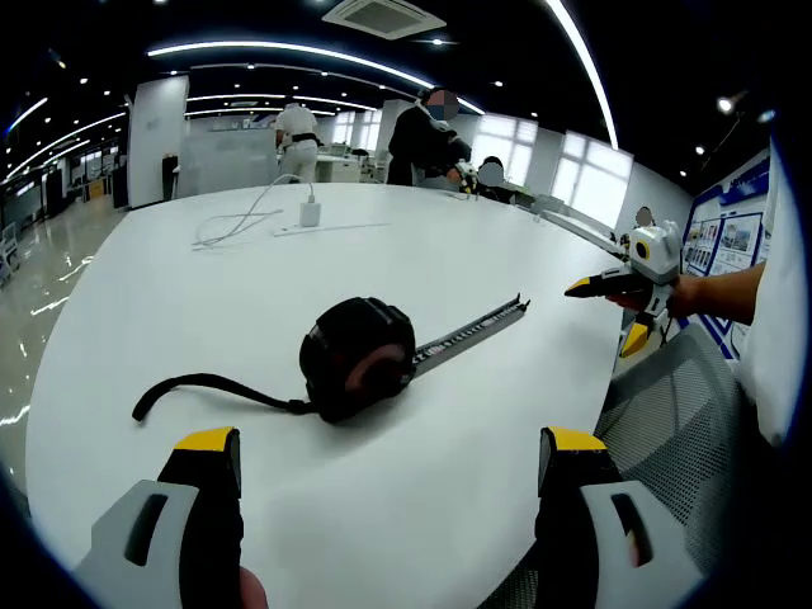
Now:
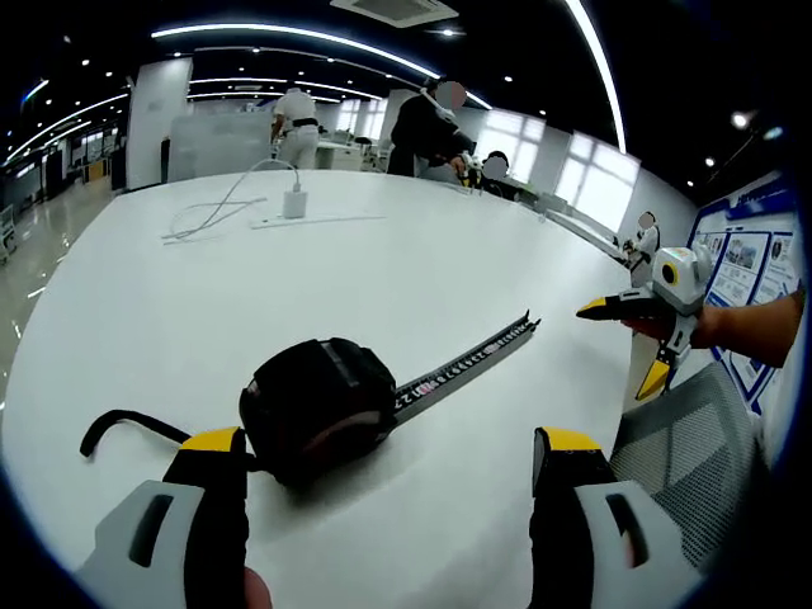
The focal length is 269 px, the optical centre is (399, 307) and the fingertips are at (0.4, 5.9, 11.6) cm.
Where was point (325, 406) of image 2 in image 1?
[370, 336]
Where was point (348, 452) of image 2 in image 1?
[379, 390]
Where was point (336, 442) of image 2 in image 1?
[371, 377]
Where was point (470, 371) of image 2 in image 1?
[471, 339]
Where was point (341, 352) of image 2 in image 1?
[377, 304]
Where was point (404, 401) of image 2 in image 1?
[419, 358]
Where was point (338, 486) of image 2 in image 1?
[369, 424]
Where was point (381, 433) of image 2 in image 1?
[404, 375]
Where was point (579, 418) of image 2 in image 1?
[571, 386]
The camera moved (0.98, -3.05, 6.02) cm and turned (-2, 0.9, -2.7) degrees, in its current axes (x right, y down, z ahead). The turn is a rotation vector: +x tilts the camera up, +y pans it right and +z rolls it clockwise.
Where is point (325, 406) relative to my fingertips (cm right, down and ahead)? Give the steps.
Match in image 1: (370, 336)
Lens distortion: too large to triangulate
Estimated depth ≈ 10.2 cm
Right of the camera ≈ -3.0 cm
Down from the camera ≈ 4.1 cm
Offset = (right, down, depth) - fingertips = (-3.0, 4.1, 10.2) - (0.4, 5.9, 11.6) = (-3.4, -1.8, -1.4) cm
If I closed now, would that point be between the fingertips? maybe
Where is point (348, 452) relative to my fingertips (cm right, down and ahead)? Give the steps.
Match in image 1: (379, 390)
Lens distortion: too large to triangulate
Estimated depth ≈ 14.0 cm
Right of the camera ≈ -3.0 cm
Down from the camera ≈ 8.5 cm
Offset = (right, down, depth) - fingertips = (-3.0, 8.5, 14.0) - (0.4, 5.9, 11.6) = (-3.4, 2.6, 2.4) cm
If I closed now, would that point be between the fingertips? no
